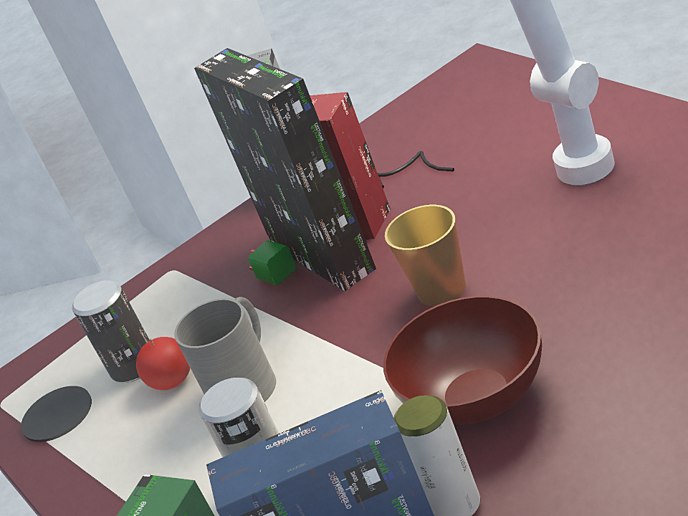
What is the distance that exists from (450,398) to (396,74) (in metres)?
2.173

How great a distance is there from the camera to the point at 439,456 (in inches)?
46.19

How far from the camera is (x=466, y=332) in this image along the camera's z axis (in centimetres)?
140.8

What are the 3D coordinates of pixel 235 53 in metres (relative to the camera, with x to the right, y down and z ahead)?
(-0.137, -0.258, 1.571)

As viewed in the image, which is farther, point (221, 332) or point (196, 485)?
point (221, 332)

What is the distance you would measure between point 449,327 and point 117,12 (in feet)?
4.490

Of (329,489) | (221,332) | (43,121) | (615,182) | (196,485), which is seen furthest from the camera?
(43,121)

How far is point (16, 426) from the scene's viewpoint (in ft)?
5.229

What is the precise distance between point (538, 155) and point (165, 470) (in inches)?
26.33

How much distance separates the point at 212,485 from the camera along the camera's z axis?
1059 millimetres

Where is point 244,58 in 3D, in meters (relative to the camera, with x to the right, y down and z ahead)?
(-0.124, -0.248, 1.550)

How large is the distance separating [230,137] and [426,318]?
0.393 metres

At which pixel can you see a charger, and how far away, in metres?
(271, 262), 1.639 metres

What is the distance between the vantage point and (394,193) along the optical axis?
5.731 ft

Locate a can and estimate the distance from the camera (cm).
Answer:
[438, 456], 117.3 cm

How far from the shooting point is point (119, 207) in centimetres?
334.0

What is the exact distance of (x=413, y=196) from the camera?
5.655ft

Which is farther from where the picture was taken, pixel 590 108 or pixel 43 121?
pixel 43 121

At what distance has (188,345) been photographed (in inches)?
57.89
